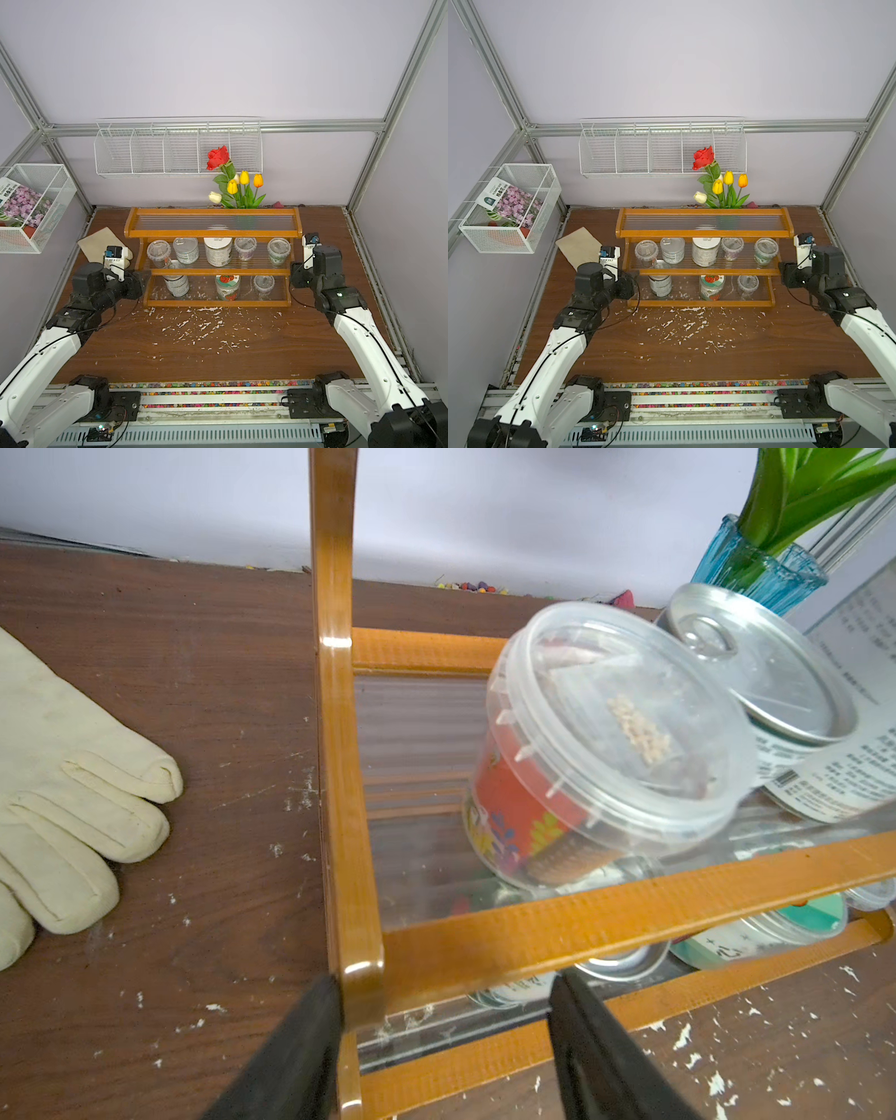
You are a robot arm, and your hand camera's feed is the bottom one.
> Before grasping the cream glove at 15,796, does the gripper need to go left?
Yep.
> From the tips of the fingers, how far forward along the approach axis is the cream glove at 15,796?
The cream glove at 15,796 is 13.9 cm ahead.
